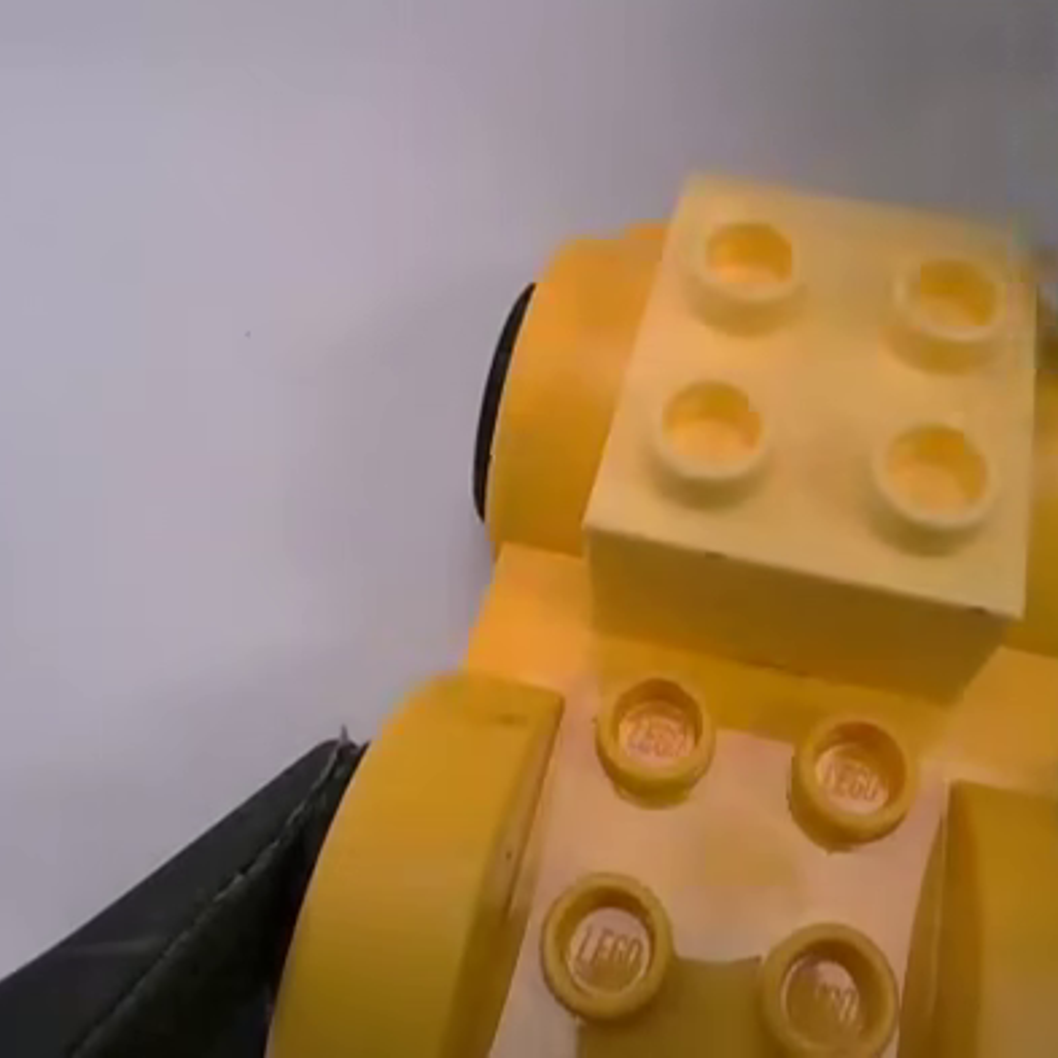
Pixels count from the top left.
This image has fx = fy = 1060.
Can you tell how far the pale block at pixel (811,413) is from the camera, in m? About 0.076 meters
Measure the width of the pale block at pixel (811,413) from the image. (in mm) About 29 millimeters
